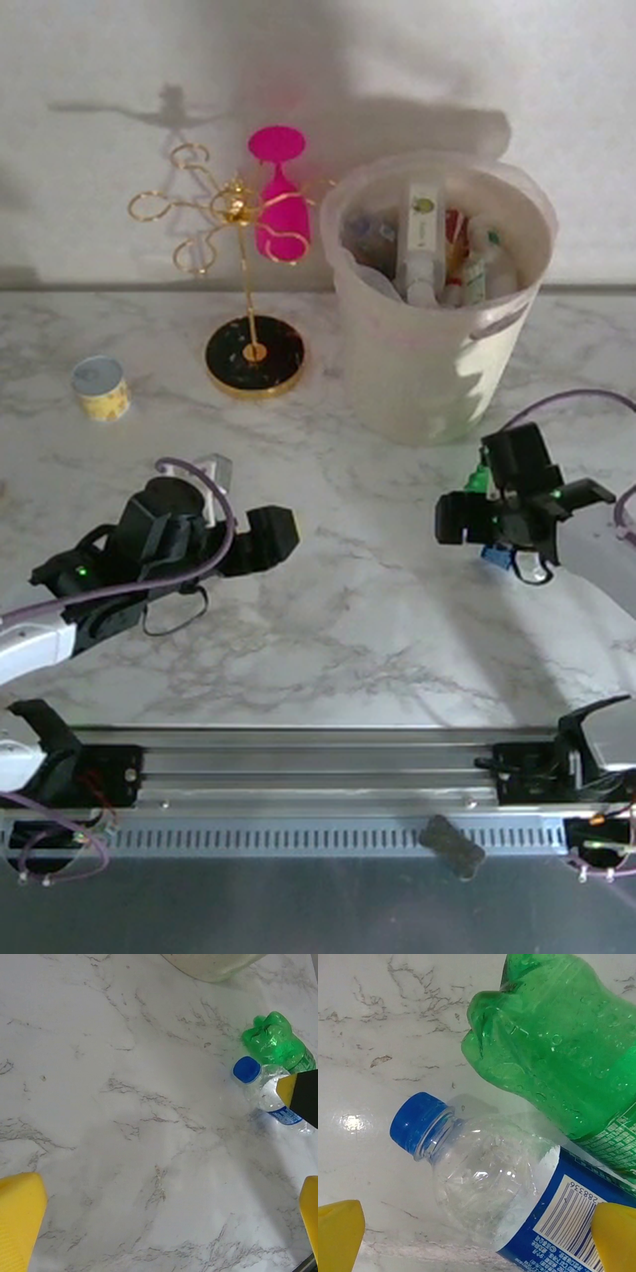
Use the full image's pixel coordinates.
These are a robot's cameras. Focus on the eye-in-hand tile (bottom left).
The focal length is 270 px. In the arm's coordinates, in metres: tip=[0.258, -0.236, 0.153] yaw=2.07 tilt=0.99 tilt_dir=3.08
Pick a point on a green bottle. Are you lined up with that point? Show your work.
Green bottle: at (275, 1037)
Spot straight below the gripper: (52, 1181)
Offset right in the picture ~ 0.238 m
Offset up in the picture ~ 0.179 m
Picture right, in the arm's axes = (cos(yaw), sin(yaw)) = (cos(2.07), sin(2.07)) = (-0.479, 0.878)
Picture up, in the arm's axes = (-sin(yaw), cos(yaw)) = (-0.878, -0.479)
Move = offset right * picture right + offset up * picture up = 0.238 * (-0.479, 0.878) + 0.179 * (-0.878, -0.479) = (-0.271, 0.123) m
New position = tip + move = (0.258, -0.236) + (-0.271, 0.123) = (-0.013, -0.113) m
Length of the move = sqrt((-0.271)**2 + 0.123**2) = 0.298 m
Lined up (within 0.02 m)? 0.298 >= 0.02, so no
